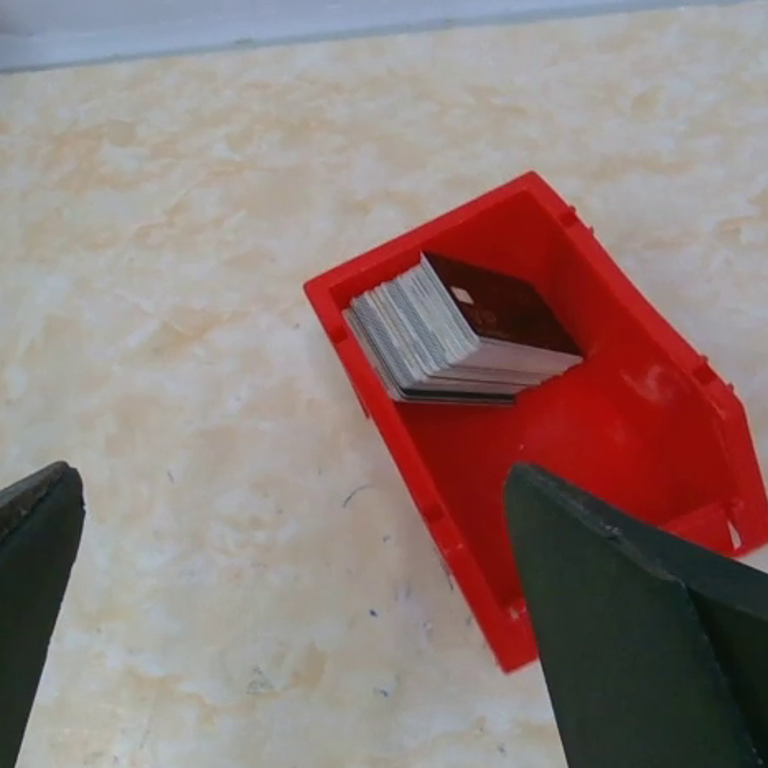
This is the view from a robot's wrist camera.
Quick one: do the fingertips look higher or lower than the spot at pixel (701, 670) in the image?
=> Higher.
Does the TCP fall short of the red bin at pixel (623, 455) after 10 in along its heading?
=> No.
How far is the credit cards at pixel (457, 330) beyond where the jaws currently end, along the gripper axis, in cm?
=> 13.3 cm.
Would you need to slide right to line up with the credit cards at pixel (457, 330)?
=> Yes.
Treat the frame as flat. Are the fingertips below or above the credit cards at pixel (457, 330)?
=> Below.
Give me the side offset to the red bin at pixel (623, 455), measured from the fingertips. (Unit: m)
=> 0.148 m right.
